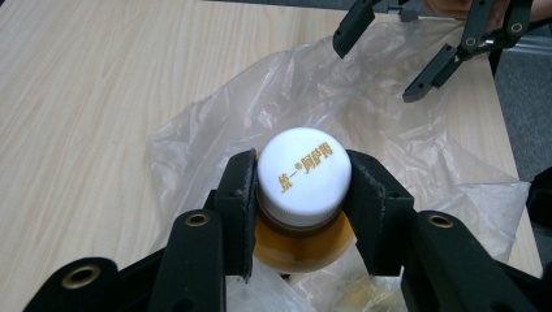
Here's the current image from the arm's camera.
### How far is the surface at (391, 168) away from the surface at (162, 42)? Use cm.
29.0

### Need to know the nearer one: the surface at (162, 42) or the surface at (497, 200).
surface at (497, 200)

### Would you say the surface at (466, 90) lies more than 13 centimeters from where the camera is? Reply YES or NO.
YES

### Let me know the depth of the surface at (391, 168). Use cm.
25.9

